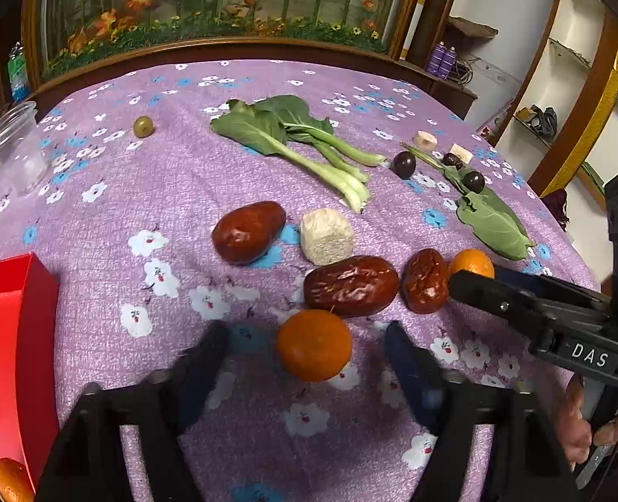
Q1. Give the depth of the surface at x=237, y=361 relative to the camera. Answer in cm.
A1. Roughly 11.3 centimeters.

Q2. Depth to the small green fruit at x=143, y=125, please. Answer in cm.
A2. Looks like 20.3 centimeters.

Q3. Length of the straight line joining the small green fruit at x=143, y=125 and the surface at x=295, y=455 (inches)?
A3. My estimate is 11.7 inches.

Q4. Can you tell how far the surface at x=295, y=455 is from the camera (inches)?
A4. About 3.5 inches.

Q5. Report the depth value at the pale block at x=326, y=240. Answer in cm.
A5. Maybe 13.8 centimeters.

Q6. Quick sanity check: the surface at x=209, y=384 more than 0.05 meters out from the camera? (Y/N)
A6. Y

